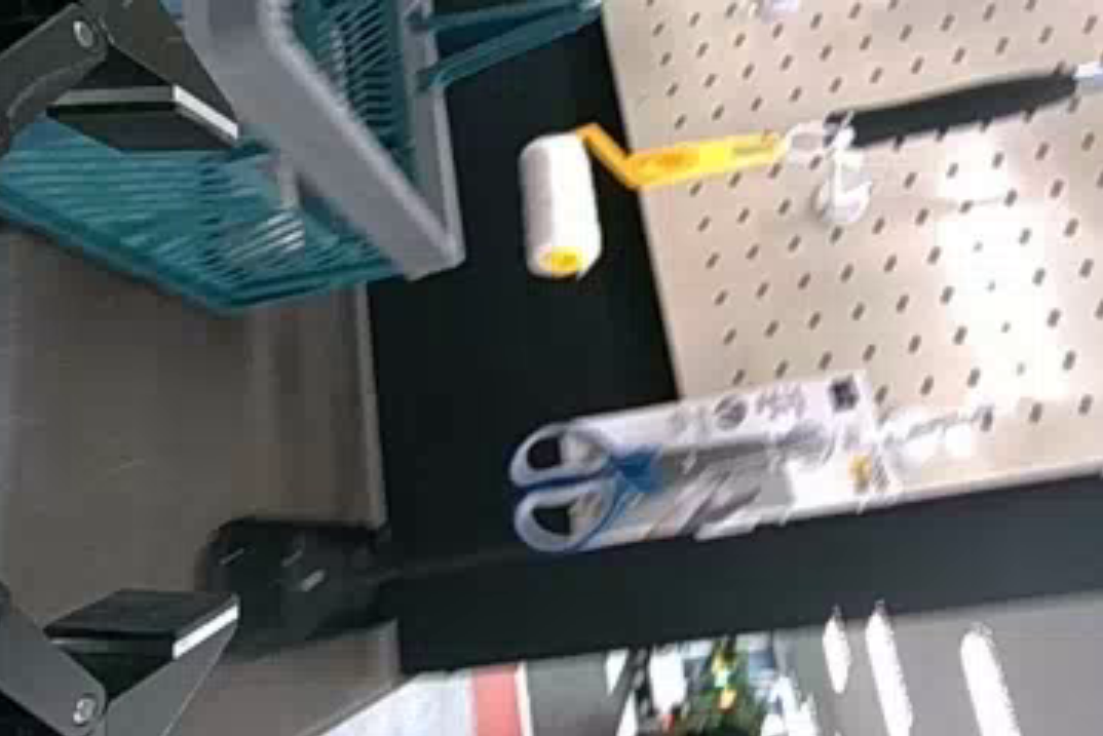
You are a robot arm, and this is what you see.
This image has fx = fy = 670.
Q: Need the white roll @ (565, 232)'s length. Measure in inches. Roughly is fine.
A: 3
